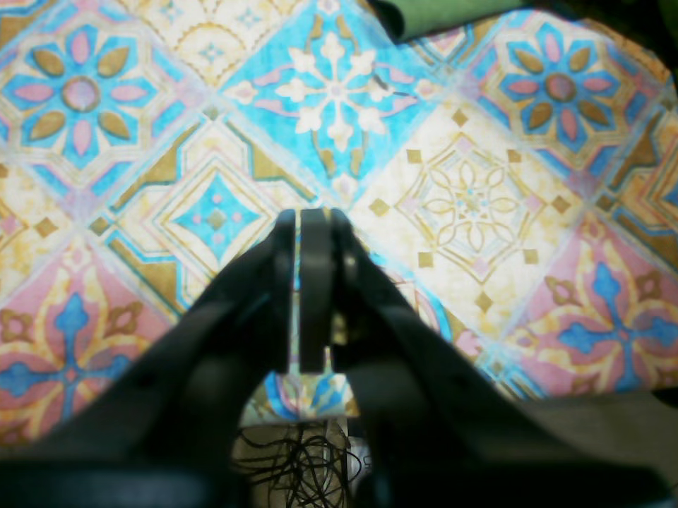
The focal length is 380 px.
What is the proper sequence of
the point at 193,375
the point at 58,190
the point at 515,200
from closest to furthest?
1. the point at 193,375
2. the point at 58,190
3. the point at 515,200

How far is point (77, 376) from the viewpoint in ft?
0.503

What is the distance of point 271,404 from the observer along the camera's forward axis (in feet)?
0.530

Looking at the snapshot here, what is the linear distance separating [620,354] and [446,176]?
118 millimetres

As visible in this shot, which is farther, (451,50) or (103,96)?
(451,50)

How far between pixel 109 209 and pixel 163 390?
0.143 meters

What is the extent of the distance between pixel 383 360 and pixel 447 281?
116 mm

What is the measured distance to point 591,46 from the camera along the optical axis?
0.746ft

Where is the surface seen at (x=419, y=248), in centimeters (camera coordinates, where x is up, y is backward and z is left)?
(0.3, -18.8, -3.8)

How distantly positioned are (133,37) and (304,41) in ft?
0.289

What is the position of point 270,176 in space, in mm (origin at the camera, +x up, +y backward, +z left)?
(38, -185, 33)

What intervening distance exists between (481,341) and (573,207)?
3.41 inches

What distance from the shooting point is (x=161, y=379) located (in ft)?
0.198

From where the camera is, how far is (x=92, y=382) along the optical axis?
0.153 meters

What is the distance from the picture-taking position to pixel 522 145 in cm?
20.8

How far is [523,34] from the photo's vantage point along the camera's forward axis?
223 mm

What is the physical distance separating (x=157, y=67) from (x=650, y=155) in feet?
0.865

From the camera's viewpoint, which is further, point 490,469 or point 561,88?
point 561,88

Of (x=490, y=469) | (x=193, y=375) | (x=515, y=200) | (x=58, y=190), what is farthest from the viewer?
(x=515, y=200)

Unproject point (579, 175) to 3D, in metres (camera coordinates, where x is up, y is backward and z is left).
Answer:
(0.041, -0.208, -0.124)

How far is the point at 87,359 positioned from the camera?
0.155 meters

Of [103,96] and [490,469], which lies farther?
[103,96]

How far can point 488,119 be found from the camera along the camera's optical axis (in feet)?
0.685
